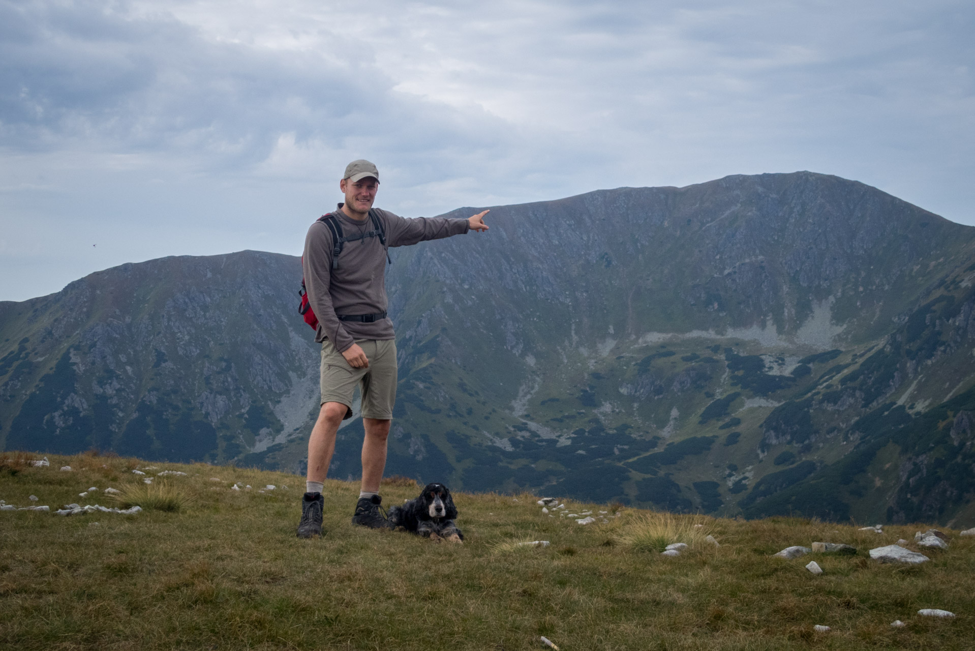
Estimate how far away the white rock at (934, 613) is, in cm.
592.2
